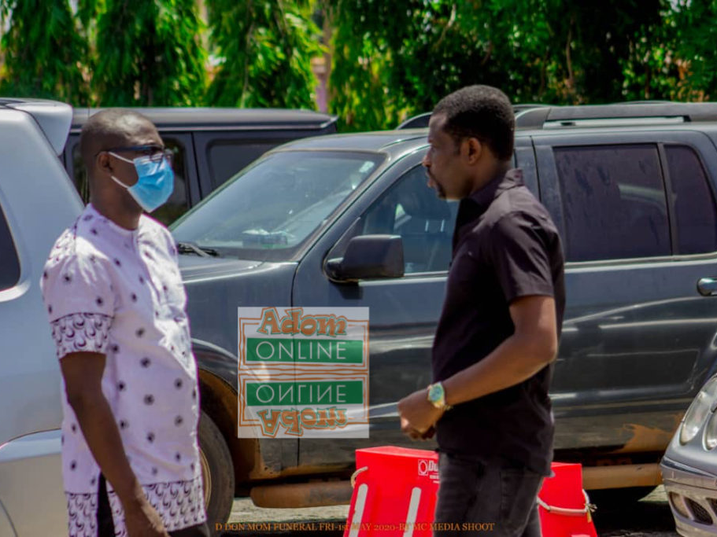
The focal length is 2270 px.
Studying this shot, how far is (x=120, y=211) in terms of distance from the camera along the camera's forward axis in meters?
5.20

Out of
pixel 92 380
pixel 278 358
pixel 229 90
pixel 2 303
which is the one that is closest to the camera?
pixel 92 380

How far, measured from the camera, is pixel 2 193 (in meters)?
7.01

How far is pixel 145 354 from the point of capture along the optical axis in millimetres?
5040

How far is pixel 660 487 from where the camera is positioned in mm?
14200

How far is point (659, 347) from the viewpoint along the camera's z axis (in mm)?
10754

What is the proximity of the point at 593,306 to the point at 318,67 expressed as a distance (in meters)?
56.0

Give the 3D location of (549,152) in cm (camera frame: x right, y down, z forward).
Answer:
(92, -56, 1094)

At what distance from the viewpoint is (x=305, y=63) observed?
91.7 feet

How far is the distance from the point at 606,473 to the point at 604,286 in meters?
0.88

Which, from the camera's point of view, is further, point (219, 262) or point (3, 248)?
point (219, 262)

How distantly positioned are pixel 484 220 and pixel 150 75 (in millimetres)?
22083

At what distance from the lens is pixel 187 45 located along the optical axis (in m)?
27.6

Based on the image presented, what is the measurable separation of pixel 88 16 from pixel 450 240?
17749mm

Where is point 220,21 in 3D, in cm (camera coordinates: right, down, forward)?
(-166, -298, 2741)

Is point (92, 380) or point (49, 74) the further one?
point (49, 74)

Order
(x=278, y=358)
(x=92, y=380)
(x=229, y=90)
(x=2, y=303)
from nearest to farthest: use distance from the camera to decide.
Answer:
(x=92, y=380) < (x=2, y=303) < (x=278, y=358) < (x=229, y=90)

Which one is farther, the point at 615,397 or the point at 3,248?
the point at 615,397

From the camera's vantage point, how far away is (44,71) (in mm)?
27304

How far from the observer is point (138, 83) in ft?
89.8

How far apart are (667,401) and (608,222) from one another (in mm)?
907

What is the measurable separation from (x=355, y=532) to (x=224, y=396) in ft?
4.20

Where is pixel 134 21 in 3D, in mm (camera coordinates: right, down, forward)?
(-2603, -2868, 26350)
